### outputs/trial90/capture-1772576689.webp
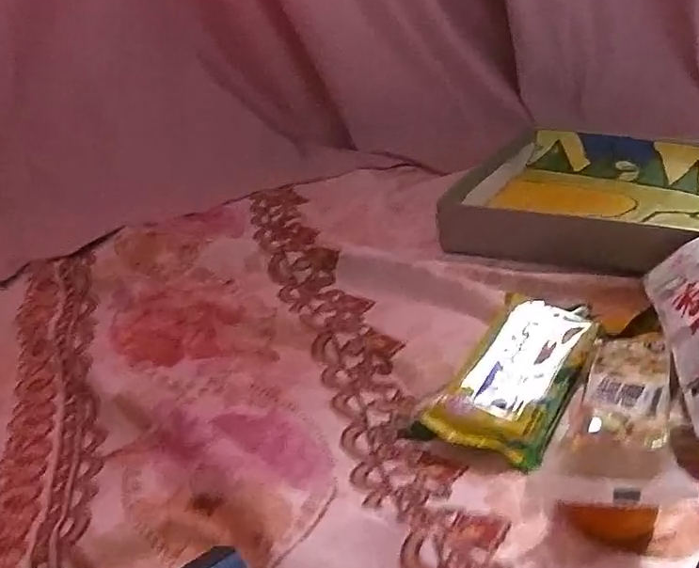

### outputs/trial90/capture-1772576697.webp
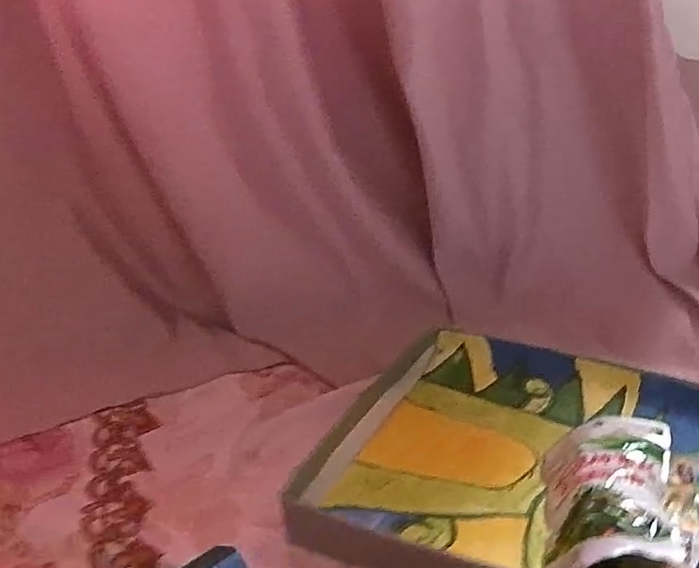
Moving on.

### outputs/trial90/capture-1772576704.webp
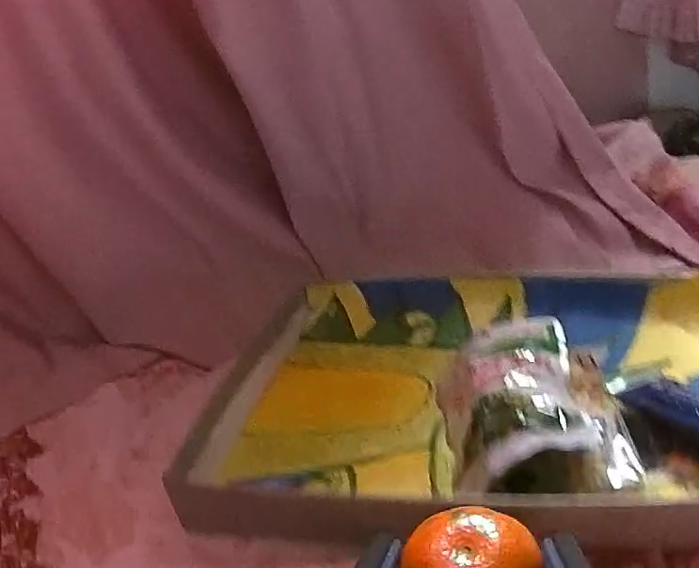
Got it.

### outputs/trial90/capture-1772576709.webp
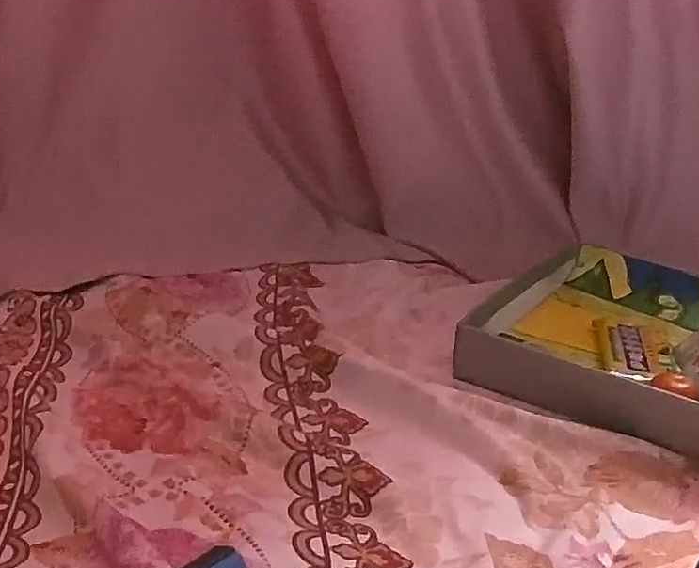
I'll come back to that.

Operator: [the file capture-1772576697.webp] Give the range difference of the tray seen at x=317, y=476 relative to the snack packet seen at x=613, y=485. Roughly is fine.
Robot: 6 cm.
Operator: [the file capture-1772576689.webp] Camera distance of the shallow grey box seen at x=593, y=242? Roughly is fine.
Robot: 44 cm.
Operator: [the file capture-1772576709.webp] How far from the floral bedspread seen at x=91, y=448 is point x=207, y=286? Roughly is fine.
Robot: 20 cm.
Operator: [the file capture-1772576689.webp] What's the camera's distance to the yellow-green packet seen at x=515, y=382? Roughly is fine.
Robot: 33 cm.
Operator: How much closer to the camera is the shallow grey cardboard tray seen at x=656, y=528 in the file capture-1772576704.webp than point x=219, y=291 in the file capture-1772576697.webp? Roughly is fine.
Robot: 32 cm.
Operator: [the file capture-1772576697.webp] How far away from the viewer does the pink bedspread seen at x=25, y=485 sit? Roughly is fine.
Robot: 42 cm.
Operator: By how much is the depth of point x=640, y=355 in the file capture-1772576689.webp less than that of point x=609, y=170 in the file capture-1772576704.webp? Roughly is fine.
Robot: 35 cm.
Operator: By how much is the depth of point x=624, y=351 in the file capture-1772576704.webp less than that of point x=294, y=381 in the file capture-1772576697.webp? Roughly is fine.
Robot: 10 cm.
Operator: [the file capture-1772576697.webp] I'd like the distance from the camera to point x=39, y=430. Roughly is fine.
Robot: 48 cm.
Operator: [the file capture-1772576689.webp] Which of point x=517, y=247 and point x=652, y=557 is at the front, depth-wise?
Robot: Point x=652, y=557.
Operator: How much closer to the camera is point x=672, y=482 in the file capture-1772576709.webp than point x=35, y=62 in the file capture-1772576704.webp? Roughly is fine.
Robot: 16 cm.
